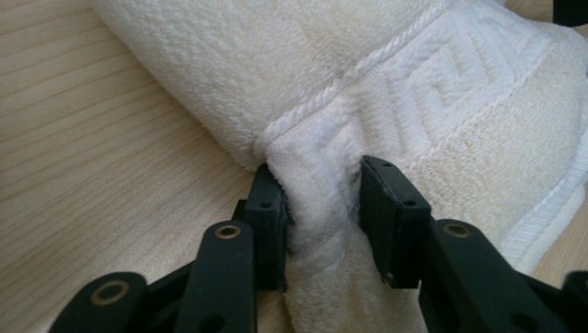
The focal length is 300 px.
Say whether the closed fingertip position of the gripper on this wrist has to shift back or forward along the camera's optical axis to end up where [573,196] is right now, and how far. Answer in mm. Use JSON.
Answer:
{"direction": "forward", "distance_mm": 19}

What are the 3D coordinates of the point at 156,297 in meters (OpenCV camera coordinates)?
(-0.028, 0.027, 0.061)

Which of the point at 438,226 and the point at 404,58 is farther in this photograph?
the point at 404,58

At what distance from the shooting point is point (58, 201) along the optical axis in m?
0.096

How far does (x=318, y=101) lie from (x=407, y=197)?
42 mm

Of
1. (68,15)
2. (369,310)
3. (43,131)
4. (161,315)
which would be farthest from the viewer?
(68,15)

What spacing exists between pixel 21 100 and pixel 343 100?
0.115 meters

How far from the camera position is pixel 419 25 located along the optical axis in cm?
12.6

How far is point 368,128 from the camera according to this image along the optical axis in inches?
4.16

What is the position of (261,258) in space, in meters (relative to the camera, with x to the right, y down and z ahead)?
(-0.008, 0.023, 0.075)

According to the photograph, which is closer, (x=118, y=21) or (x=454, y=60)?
(x=118, y=21)

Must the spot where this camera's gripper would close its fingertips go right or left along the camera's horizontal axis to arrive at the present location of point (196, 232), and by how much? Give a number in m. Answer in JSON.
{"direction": "left", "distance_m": 0.043}

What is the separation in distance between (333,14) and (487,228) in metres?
0.092

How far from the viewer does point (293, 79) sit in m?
0.097

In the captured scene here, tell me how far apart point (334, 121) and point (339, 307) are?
0.184ft

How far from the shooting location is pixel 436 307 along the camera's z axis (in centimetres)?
6.6

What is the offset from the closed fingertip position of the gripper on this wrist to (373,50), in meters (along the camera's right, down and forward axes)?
(0.021, -0.051, 0.000)

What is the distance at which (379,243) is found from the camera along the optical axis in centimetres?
8.3

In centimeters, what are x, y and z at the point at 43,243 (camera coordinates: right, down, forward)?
(-7.5, 2.3, 9.0)

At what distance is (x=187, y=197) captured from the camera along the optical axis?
0.352 feet

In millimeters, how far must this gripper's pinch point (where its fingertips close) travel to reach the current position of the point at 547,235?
92

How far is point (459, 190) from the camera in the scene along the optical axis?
0.104m

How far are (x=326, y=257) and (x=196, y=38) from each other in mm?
74

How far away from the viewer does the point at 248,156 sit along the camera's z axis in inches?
3.71

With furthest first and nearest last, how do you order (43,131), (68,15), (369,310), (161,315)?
(68,15) > (43,131) > (369,310) > (161,315)

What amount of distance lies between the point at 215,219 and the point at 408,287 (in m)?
0.065
